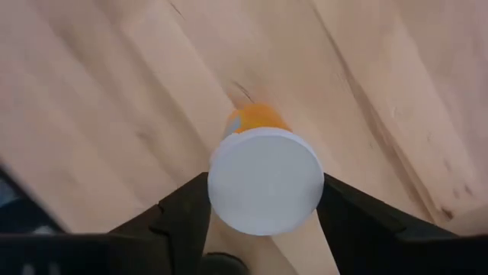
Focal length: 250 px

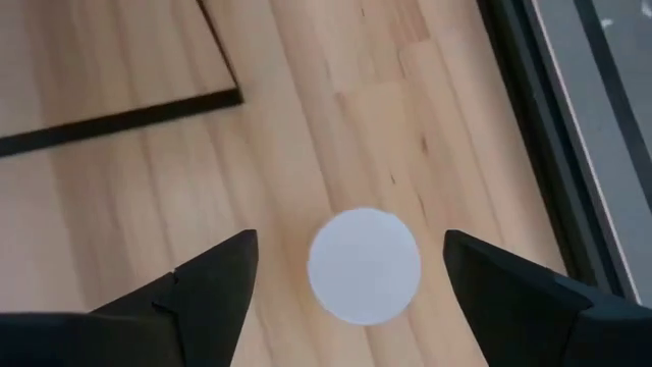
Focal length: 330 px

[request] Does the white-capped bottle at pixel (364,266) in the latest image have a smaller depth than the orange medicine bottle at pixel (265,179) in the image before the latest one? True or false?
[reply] false
